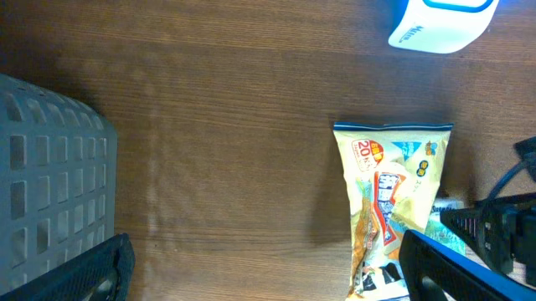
side offset the yellow snack bag near (391, 153): 145 mm right.
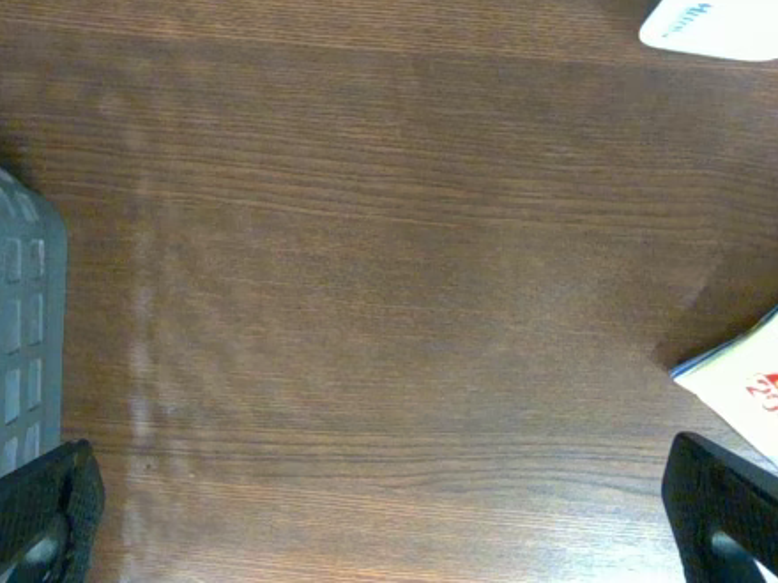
side offset the white scanner near (745, 2): 186 mm right.
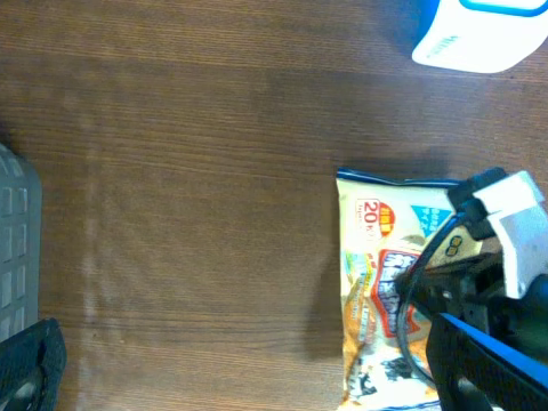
side offset the yellow snack bag near (393, 212): 126 mm right.
